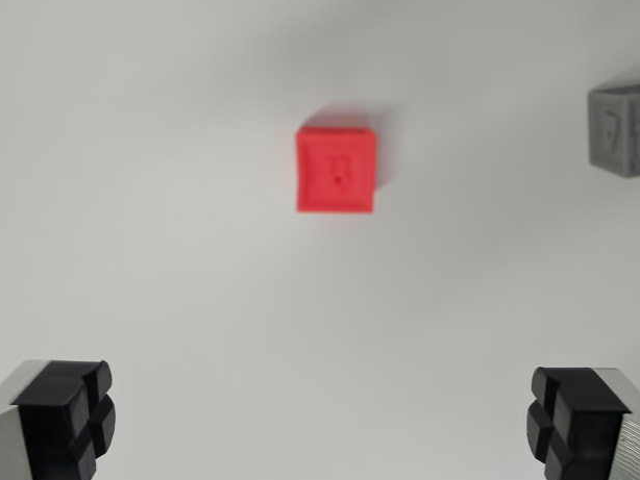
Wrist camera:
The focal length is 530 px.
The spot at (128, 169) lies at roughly 0.414 meters from the camera.
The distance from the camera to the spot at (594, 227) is 0.414 meters.
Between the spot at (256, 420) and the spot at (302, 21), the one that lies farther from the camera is the spot at (256, 420).
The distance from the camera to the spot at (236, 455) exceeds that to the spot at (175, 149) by 0.082 meters.
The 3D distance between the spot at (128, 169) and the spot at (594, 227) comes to 0.368 meters.
